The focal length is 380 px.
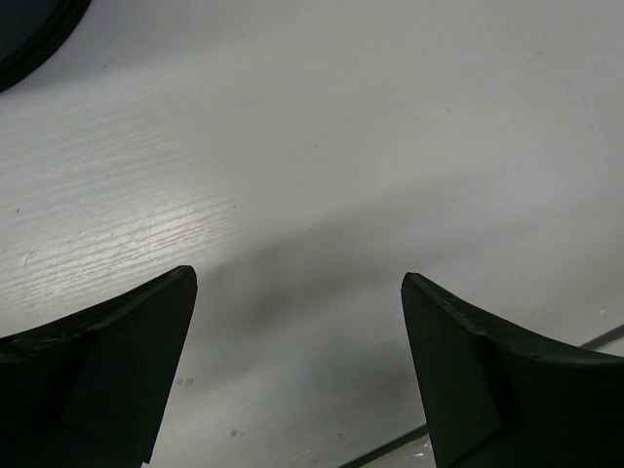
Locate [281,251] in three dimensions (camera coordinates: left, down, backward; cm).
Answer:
(1.8, 0.8, -22.1)

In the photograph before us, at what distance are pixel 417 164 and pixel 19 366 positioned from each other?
22.0cm

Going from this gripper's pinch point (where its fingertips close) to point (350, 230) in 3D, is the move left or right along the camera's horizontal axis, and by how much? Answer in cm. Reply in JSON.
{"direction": "right", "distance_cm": 2.9}

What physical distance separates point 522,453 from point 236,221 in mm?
175

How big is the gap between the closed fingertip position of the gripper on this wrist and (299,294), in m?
0.07

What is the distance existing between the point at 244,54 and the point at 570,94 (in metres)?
0.22

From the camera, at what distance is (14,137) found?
0.20m

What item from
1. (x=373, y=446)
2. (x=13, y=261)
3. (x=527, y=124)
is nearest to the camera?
(x=13, y=261)

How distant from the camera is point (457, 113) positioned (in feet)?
0.80

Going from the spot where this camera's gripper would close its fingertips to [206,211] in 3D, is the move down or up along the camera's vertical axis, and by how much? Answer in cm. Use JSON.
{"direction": "up", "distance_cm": 3.1}

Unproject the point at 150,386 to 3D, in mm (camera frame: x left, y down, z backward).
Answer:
(48, 44, -112)

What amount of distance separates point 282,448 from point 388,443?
0.06 meters

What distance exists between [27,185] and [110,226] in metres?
0.05

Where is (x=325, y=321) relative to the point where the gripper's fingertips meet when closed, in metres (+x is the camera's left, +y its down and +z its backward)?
(-0.014, 0.032, -0.075)

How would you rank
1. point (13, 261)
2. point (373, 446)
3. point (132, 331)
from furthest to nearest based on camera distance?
point (373, 446) > point (13, 261) > point (132, 331)

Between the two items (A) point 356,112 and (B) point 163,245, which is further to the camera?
(A) point 356,112

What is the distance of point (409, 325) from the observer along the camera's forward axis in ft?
0.45

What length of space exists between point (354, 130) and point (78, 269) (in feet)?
0.57

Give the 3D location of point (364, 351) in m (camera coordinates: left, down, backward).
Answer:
(-0.031, 0.068, -0.228)

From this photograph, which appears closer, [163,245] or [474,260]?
[163,245]

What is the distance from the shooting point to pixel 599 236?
26.1 cm

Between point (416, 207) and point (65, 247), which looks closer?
point (65, 247)

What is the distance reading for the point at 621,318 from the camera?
26.2 centimetres

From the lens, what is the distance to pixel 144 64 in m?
0.21

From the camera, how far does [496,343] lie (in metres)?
0.08

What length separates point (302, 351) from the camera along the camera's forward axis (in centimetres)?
22.1

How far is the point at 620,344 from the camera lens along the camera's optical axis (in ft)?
0.84
